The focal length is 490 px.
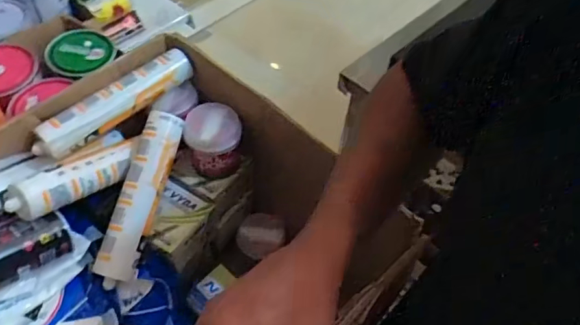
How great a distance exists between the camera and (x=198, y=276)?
0.72 m

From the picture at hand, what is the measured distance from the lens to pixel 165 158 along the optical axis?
62.2 cm

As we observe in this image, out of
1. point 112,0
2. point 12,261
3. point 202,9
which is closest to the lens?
point 12,261

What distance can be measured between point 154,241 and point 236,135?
0.562ft

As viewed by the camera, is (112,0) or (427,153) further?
(112,0)

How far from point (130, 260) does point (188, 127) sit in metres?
0.18

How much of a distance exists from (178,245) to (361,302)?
0.889 ft

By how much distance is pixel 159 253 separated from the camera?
619 millimetres

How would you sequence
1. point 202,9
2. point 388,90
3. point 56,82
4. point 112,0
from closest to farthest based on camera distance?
1. point 388,90
2. point 56,82
3. point 112,0
4. point 202,9

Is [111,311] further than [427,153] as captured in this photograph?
Yes

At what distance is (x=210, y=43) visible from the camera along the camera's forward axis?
2738 millimetres

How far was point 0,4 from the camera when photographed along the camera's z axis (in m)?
0.88

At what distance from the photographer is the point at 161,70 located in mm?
646

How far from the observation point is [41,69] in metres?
0.76

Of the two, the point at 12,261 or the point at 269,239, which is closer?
the point at 12,261

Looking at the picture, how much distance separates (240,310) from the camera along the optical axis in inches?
12.36

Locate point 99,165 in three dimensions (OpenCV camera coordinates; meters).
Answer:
(-0.234, 0.004, 0.601)

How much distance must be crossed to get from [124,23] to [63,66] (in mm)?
823

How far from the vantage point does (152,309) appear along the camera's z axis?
59.3cm

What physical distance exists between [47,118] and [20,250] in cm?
16.4

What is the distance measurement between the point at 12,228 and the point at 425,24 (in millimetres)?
941

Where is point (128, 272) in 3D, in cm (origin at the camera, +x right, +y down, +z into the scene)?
(-19.0, 13.1, 57.8)

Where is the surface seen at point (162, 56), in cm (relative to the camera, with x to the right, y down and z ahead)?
(-17.1, -14.4, 65.8)
